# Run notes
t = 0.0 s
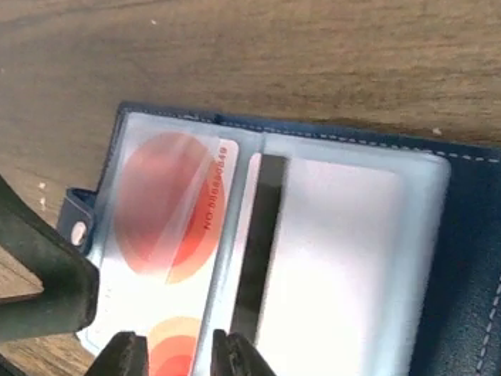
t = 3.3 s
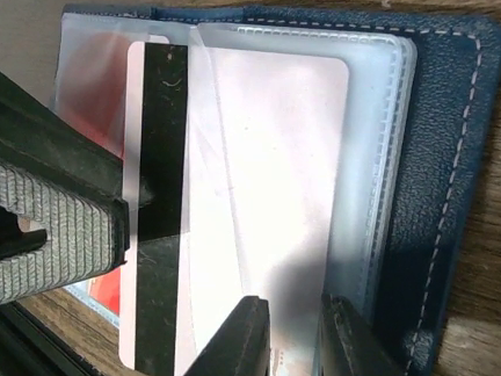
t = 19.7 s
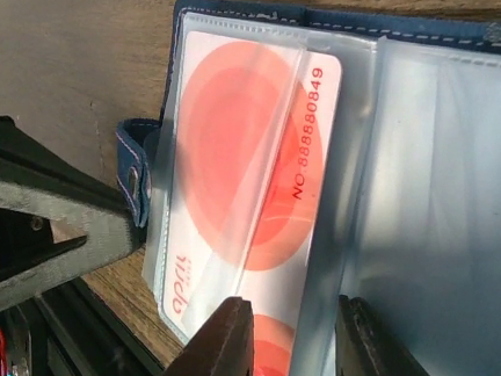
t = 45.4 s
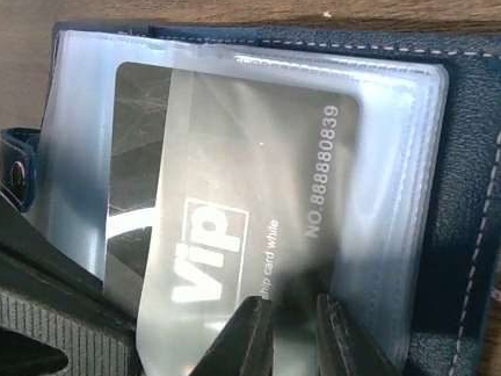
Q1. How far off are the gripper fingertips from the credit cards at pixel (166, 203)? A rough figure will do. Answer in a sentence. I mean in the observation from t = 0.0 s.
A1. From the end effector fingertips to the credit cards at pixel (166, 203) it is 10 cm.

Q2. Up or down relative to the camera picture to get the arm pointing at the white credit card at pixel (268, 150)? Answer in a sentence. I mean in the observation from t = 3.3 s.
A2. In image space, the end effector points at the white credit card at pixel (268, 150) after moving up.

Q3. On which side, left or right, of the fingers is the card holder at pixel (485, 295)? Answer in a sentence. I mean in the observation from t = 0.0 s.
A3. Measured against the claw, the card holder at pixel (485, 295) lies right.

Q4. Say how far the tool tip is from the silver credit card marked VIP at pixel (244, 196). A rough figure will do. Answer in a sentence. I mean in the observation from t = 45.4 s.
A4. Measured at the fingertips, my distance to the silver credit card marked VIP at pixel (244, 196) is 3 cm.

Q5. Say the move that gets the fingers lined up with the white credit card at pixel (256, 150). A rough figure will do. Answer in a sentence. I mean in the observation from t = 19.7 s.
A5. Pointing the fingers straight at the white credit card at pixel (256, 150) calls for a shift of 1 cm to the left and 3 cm up.

